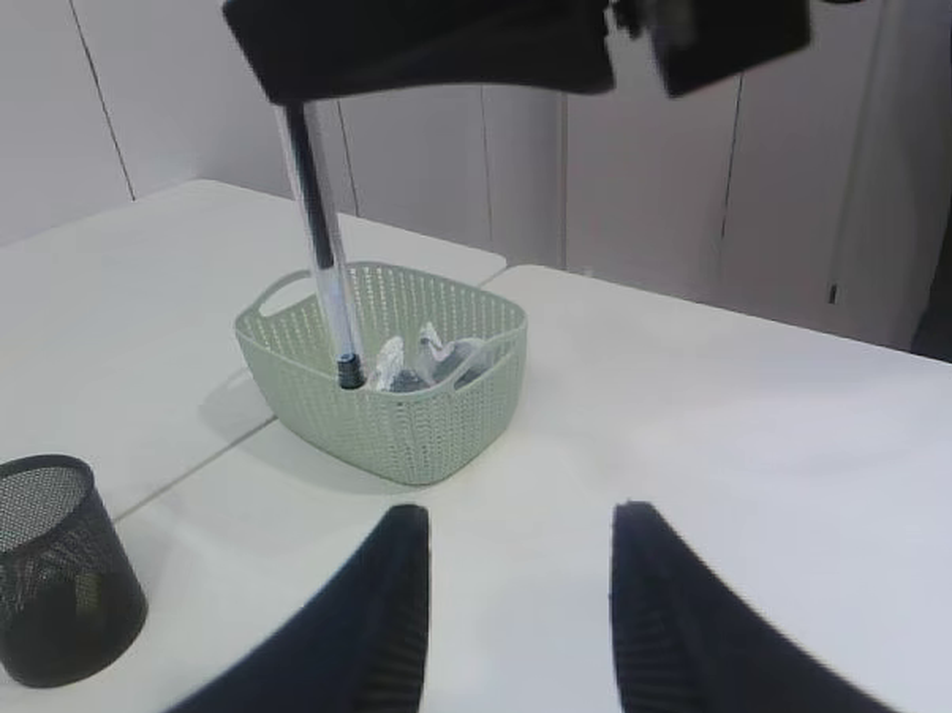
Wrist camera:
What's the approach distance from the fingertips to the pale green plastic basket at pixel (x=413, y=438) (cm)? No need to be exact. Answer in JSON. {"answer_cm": 37}
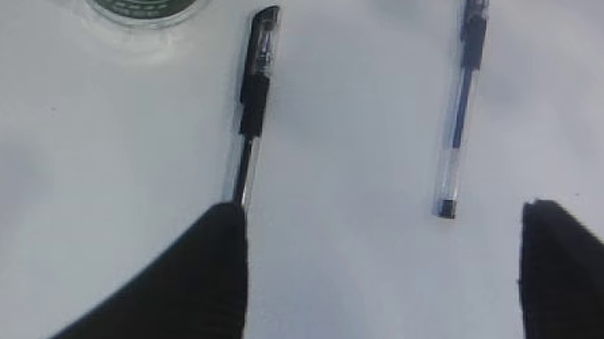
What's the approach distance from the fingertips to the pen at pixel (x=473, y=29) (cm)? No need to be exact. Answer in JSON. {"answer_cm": 25}
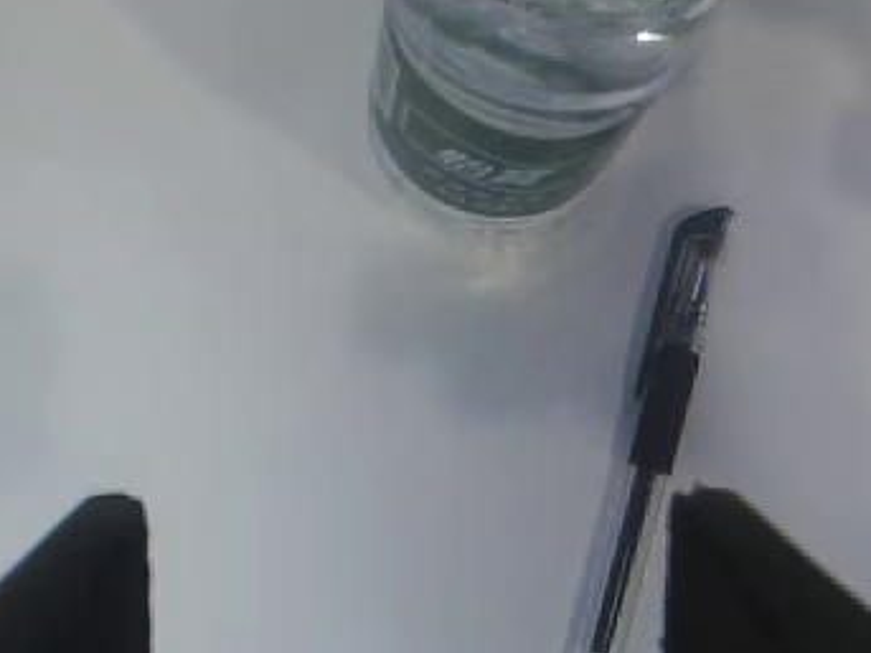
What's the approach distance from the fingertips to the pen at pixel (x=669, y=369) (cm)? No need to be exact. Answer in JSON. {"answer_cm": 17}
